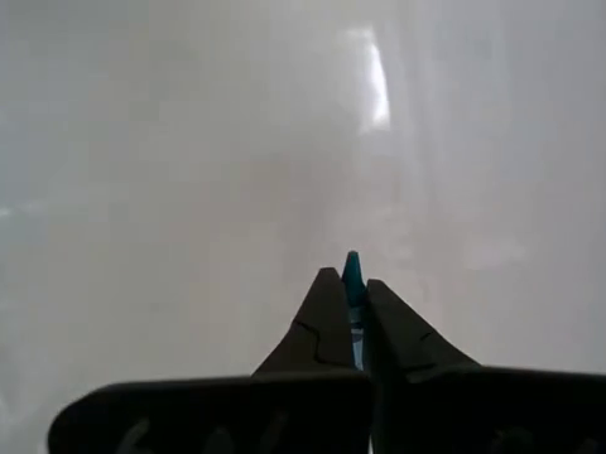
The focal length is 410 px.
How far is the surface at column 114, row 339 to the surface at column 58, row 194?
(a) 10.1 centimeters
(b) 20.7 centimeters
a
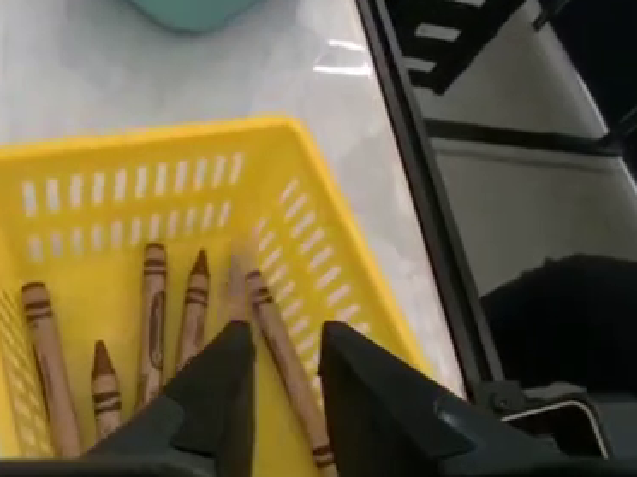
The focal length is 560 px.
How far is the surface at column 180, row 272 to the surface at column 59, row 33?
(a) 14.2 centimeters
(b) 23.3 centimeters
a
